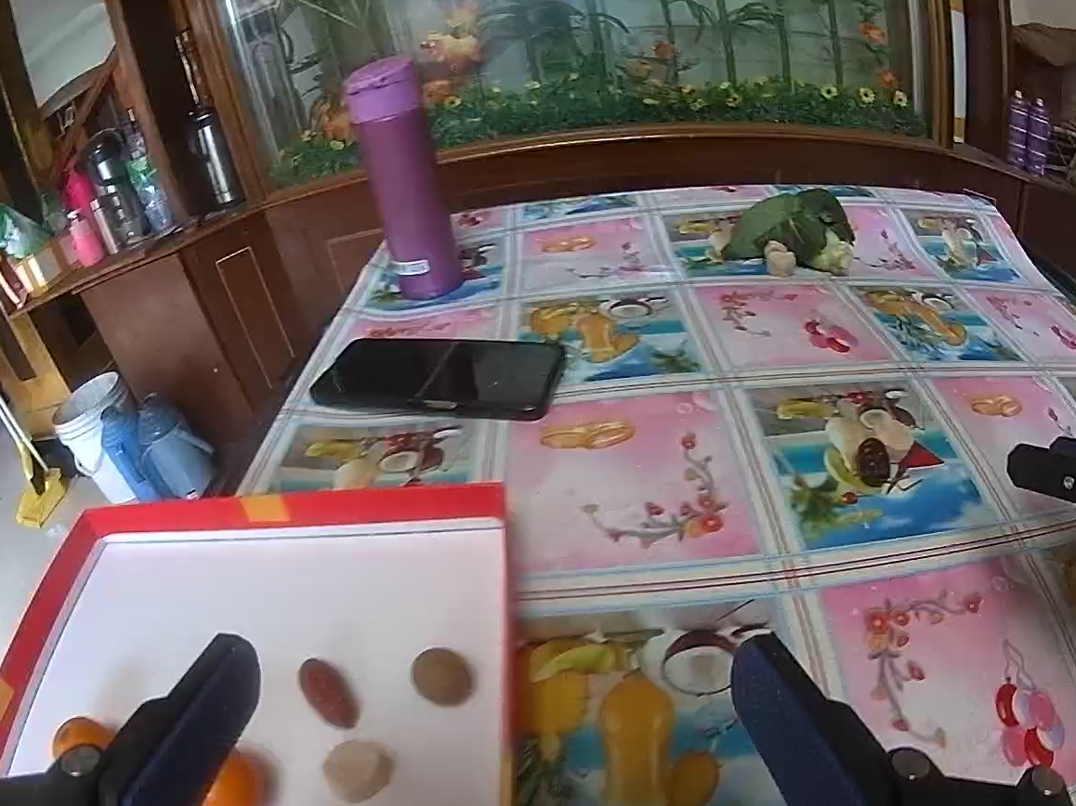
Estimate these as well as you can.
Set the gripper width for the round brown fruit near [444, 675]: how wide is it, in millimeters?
~25mm

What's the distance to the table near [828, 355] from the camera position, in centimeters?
~34.1cm

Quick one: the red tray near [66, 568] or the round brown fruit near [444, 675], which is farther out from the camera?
the red tray

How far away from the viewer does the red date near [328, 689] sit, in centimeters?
~20.5cm

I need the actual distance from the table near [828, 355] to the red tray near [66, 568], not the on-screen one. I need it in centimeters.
~50.8cm

